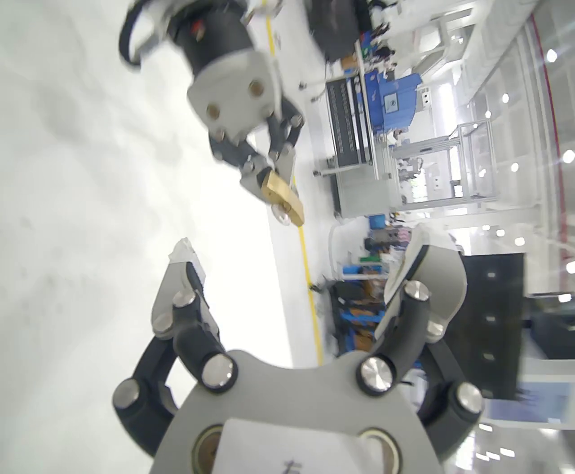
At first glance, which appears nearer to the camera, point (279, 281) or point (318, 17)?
point (279, 281)

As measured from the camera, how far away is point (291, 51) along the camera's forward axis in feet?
7.459

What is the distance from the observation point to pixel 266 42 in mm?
1818

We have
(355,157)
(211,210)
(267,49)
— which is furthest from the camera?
(355,157)

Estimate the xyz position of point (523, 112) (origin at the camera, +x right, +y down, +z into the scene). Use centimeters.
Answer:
(386.8, -196.1, 334.9)

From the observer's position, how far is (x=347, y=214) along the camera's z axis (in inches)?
124.36

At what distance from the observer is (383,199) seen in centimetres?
297.5

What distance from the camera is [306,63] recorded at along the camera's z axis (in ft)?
8.772

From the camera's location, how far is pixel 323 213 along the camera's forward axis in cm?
295.5

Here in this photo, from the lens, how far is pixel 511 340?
158.5cm

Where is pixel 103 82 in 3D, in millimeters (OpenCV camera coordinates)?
(-240, -185, 248)

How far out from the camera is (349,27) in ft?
10.036

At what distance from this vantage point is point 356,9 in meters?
2.901

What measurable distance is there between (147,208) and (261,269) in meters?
0.306

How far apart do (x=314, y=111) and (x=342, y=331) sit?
2803 mm

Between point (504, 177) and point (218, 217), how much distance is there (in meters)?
5.624

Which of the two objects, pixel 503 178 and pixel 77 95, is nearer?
pixel 77 95

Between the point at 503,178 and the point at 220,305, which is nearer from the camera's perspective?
the point at 220,305

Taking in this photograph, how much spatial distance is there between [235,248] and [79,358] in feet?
0.953

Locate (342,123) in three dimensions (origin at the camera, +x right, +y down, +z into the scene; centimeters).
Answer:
(58.1, -122.3, 248.8)

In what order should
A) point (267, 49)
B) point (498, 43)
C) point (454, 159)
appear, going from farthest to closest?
point (498, 43) → point (454, 159) → point (267, 49)

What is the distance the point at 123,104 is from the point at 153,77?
2.86 inches

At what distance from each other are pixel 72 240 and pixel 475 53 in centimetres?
678.0
